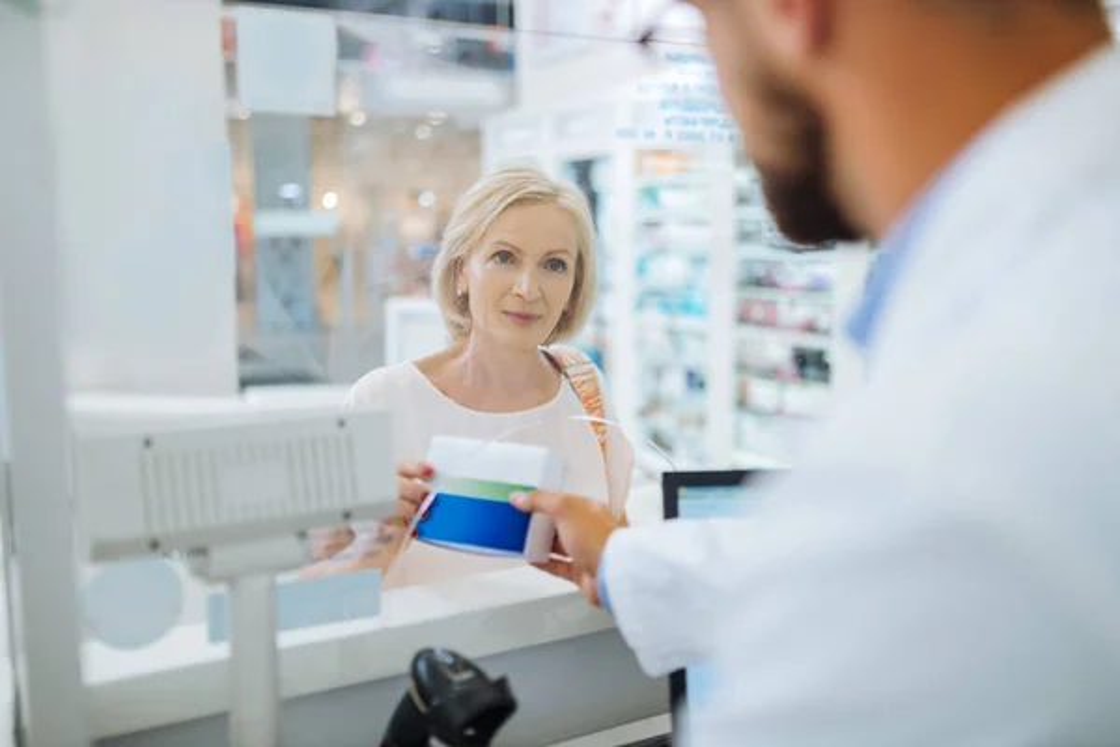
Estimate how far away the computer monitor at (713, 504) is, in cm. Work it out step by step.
Edge pixels: (753, 470), (676, 737)
Actual size ≈ 34.0 cm
Size in the image = √((753 - 676)² + (737 - 470)²) = 278 px
Focal length ≈ 930 px
Depth = focal length × actual size / size in the image = 930 × 34.0 / 278 = 113.7 cm
